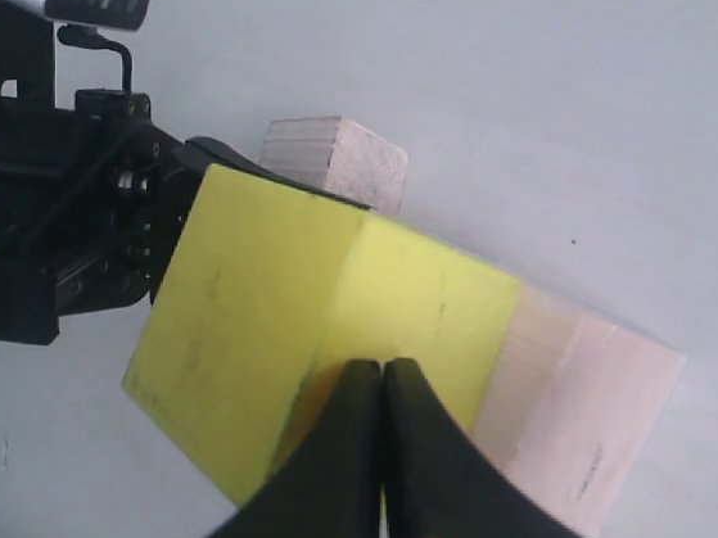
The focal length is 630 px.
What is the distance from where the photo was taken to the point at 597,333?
0.163 meters

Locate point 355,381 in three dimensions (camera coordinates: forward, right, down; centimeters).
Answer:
(10.7, -0.1, 1.9)

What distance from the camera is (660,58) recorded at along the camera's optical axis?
230mm

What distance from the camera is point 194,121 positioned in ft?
1.482

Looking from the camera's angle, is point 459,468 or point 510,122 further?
point 510,122

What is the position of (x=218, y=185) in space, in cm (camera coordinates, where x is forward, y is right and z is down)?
(15.4, -3.4, -2.0)

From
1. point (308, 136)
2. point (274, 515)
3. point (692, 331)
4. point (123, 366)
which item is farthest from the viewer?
point (123, 366)

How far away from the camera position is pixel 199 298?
14.8 cm

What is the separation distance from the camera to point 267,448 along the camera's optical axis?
0.121 metres

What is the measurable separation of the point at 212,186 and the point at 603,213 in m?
0.148

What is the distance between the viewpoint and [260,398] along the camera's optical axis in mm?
125

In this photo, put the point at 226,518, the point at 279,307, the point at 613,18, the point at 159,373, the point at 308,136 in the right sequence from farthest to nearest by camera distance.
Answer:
the point at 226,518, the point at 308,136, the point at 613,18, the point at 159,373, the point at 279,307

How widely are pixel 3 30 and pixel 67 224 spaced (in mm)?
70

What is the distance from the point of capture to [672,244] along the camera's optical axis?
21.4 cm

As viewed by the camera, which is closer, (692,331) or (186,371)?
(186,371)

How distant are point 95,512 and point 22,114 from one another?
29.6 cm

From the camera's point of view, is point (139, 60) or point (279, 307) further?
point (139, 60)

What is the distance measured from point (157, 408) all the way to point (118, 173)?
0.096 metres

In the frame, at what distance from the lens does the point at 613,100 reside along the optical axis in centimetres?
23.9

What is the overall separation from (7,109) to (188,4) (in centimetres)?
33.0

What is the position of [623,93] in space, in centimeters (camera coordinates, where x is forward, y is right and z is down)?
(23.7, 10.1, -6.7)

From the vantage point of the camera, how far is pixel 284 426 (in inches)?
4.71

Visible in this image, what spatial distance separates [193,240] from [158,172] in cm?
7.2
